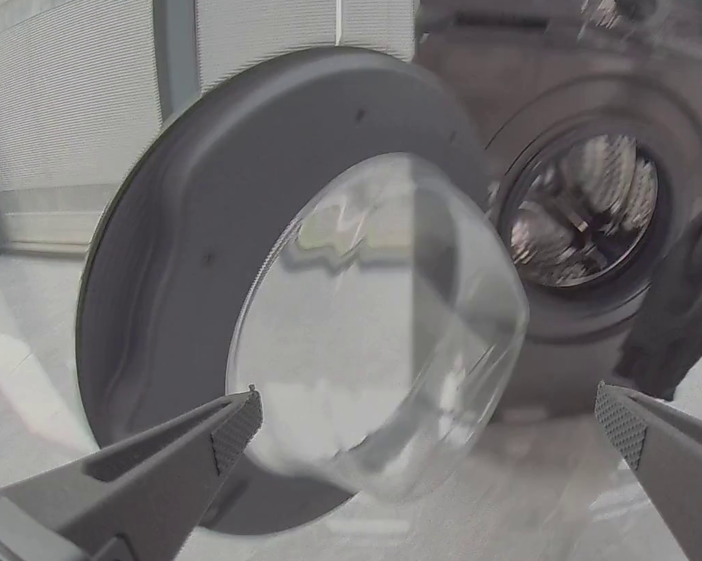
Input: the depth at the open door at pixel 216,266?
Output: 0.187 metres
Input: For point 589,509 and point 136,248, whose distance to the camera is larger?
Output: point 589,509
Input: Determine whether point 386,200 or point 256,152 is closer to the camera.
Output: point 256,152
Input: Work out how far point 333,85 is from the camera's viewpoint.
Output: 0.192 metres
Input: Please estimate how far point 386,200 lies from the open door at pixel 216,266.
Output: 0.135 metres
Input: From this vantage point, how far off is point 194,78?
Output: 1.100 metres
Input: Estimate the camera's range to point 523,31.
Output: 0.326 metres
